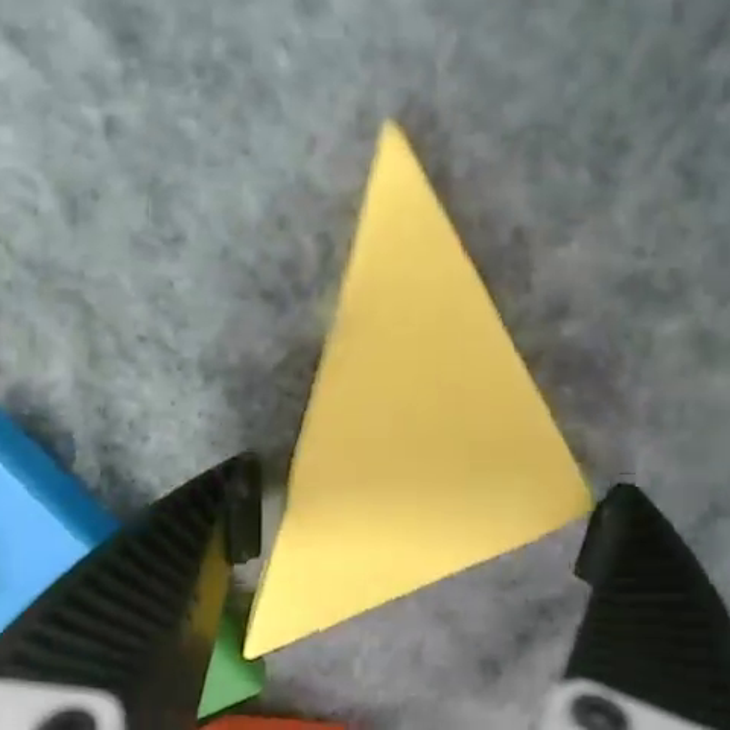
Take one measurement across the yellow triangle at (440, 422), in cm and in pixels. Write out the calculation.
Actual size ≈ 4.0 cm
Edge pixels: (313, 388), (572, 458)
Size in the image = √((572 − 313)² + (458 − 388)²) = 268 px
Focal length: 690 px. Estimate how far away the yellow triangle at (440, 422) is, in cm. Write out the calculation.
Depth = focal length × actual size / size in the image = 690 × 4.0 / 268 = 10.3 cm
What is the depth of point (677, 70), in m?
0.089
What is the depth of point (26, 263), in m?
0.103
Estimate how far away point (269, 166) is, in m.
0.096
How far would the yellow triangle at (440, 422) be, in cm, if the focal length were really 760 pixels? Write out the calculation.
Depth = focal length × actual size / size in the image = 760 × 4.0 / 268 = 11.3 cm
